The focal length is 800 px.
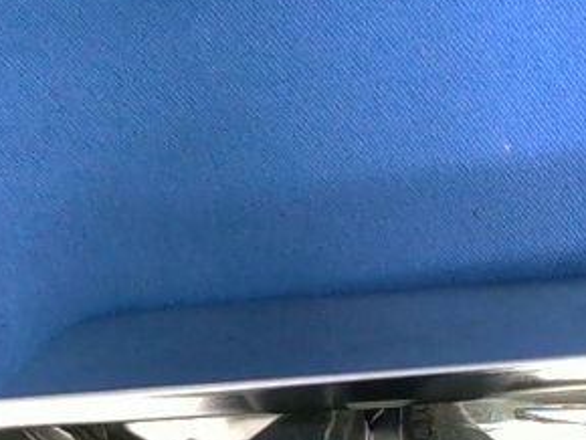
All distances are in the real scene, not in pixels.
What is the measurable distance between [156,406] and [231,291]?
33 millimetres

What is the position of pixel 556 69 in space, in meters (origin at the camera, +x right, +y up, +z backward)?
(0.043, 0.025, -0.126)

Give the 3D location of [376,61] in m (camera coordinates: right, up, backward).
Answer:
(0.014, 0.026, -0.130)

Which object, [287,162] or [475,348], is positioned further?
[287,162]

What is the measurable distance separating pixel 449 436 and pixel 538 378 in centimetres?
1.9

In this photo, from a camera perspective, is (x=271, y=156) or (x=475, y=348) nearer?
(x=475, y=348)

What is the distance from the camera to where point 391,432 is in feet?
0.42

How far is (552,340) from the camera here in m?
0.11

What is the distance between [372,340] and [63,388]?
4.7cm

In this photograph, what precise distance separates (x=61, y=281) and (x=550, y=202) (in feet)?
0.29

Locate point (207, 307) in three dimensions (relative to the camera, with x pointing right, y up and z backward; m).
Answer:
(-0.015, -0.016, -0.145)

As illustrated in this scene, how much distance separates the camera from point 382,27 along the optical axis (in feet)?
0.42

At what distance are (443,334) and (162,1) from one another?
0.227ft

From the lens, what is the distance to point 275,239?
0.463 feet

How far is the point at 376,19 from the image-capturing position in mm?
128

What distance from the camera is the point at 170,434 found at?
0.14 metres

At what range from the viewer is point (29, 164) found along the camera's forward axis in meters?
0.14

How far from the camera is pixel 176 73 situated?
0.14m

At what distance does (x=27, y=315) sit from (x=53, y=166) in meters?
0.03

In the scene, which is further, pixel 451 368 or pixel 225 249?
pixel 225 249

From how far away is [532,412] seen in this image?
13.6 cm
